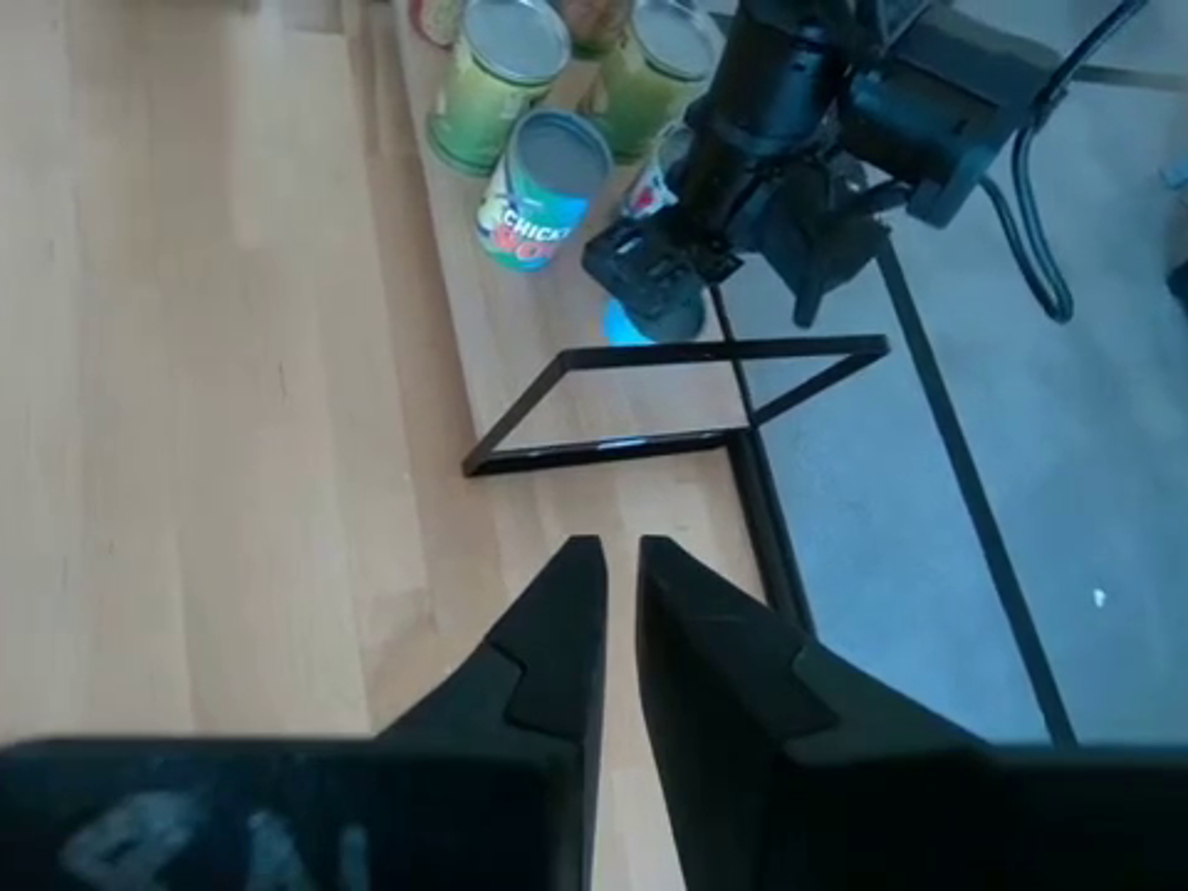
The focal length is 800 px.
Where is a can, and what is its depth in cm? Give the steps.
Location: (555, 169)
Edges: (505, 265), (578, 119)
Size in the image = sqrt((578 - 505)^2 + (265 - 119)^2) = 163 px
Actual size: about 10.2 cm
Distance from the camera = focal length * actual size / size in the image = 800 * 10.2 / 163 = 50.1 cm
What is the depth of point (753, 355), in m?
0.415
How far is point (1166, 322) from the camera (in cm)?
231.0
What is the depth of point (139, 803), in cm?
3.4
